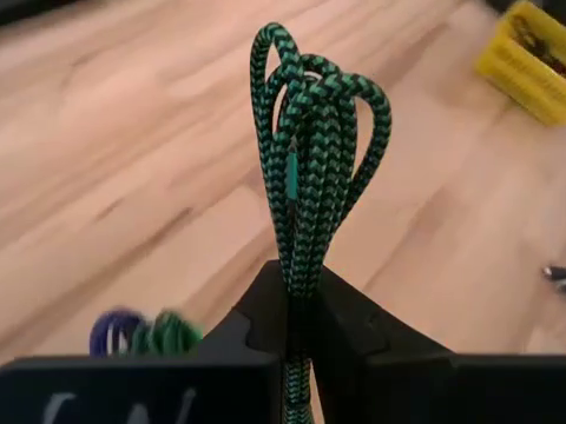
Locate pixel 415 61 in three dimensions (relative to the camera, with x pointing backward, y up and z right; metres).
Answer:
(-0.495, 0.191, 0.168)

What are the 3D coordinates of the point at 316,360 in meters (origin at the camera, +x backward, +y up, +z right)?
(-0.087, -0.034, 0.008)

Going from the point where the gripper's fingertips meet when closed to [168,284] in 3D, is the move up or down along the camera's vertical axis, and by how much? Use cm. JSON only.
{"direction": "down", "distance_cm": 3.3}

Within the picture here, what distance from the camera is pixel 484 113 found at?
489 mm

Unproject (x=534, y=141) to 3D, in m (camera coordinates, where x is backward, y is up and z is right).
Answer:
(-0.496, 0.088, 0.317)

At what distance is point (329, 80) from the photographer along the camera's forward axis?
0.257ft

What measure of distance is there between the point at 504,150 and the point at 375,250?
0.24m

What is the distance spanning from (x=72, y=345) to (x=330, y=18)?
45.5cm

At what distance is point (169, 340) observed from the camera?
0.18 m

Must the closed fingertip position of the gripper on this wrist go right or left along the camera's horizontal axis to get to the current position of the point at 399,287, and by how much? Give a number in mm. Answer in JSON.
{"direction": "right", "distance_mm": 96}

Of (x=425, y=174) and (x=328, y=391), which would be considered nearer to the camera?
(x=328, y=391)

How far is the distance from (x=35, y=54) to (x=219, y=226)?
0.23 meters

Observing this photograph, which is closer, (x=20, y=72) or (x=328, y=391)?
(x=328, y=391)

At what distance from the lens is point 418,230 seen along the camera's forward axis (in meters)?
0.37

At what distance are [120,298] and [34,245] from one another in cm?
7.1

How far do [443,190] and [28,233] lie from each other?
379 mm

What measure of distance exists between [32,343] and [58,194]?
10.8 centimetres

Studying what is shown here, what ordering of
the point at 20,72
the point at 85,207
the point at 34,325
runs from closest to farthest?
1. the point at 34,325
2. the point at 85,207
3. the point at 20,72

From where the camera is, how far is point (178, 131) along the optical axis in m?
0.34

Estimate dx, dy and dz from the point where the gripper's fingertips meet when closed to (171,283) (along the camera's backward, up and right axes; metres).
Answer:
(-0.166, -0.032, -0.086)

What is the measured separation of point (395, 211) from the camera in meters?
0.37

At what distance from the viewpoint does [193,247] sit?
0.29 metres

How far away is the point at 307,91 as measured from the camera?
0.08m

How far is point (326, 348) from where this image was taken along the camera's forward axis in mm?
79

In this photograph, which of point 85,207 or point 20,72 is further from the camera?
point 20,72

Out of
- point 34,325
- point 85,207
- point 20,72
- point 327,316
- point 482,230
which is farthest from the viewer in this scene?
point 482,230

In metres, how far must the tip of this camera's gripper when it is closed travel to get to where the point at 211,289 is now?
0.19
